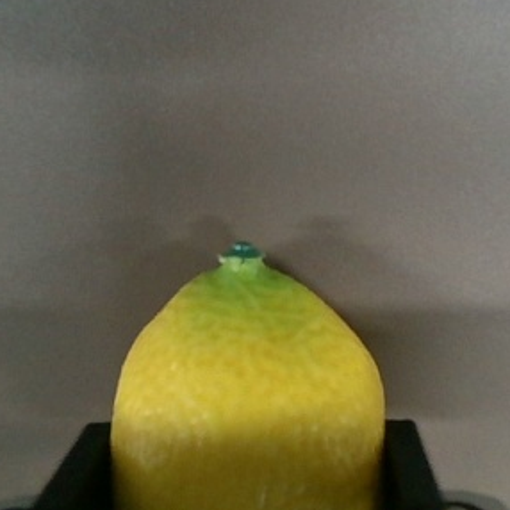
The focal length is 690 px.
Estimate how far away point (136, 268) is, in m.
0.17
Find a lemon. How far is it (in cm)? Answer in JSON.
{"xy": [246, 427], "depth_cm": 12.6}
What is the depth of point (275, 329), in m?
0.14
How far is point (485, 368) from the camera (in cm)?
17.1
